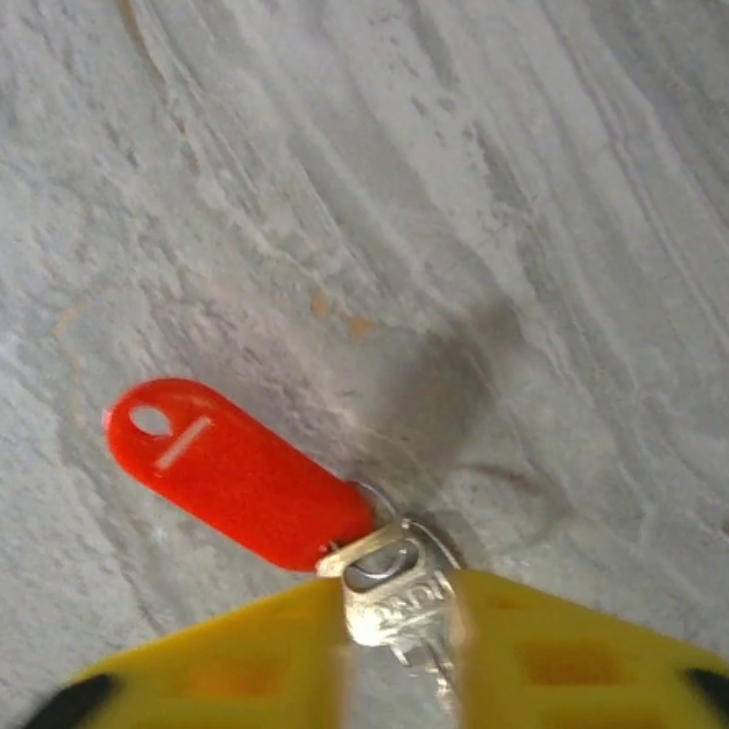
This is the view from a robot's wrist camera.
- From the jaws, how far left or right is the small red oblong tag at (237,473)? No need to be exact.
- Left: 3 cm.
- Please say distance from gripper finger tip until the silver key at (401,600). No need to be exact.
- 2 cm.
